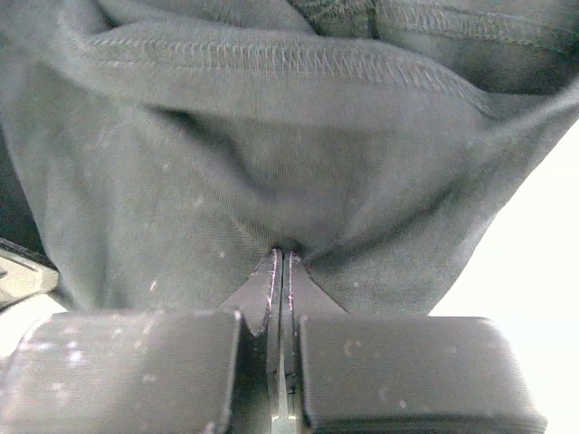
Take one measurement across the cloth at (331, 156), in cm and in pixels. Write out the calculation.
True span: about 23.2 cm
Endpoints: (10, 156), (545, 156)
Span in the image = 545 - 10 = 535 px
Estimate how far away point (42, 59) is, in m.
0.15
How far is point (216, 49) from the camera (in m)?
0.12
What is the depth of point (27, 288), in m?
0.18
